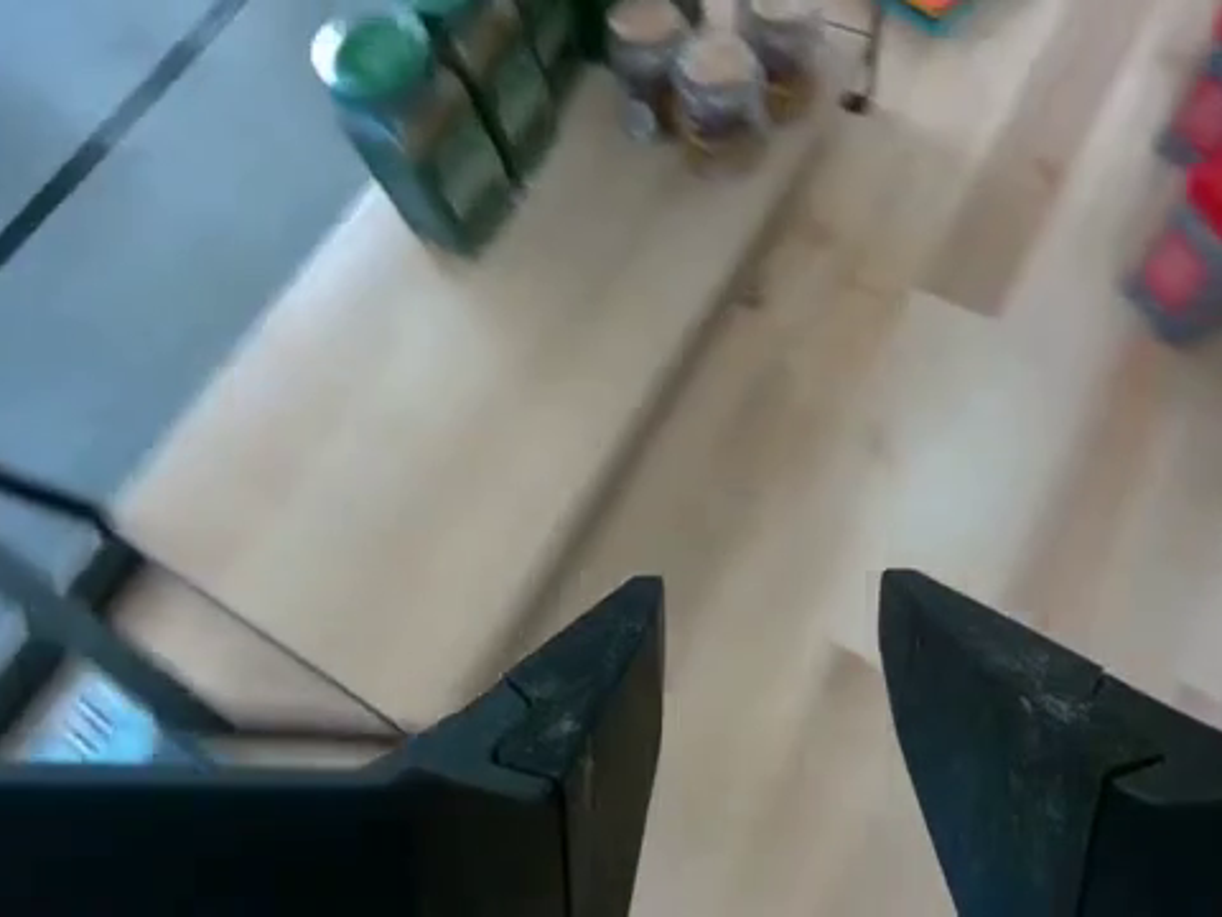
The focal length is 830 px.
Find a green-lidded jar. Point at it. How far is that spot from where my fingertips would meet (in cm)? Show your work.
Where the fingertips would meet: at (764, 609), depth ≈ 11.0 cm
Green-lidded jar: at (408, 113), depth ≈ 32.7 cm
Ahead = object depth - fingertip depth = 32.7 - 11.0 = 21.7 cm
Right of the fingertips ≈ -12.1 cm
Down from the fingertips ≈ -15.9 cm
Straight-line distance = √(ahead² + right² + down²) = √(21.7² + (-12.1)² + (-15.9)²) = 29.5 cm
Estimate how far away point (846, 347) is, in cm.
41.4
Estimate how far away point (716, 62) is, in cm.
35.6
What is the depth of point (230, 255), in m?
1.507
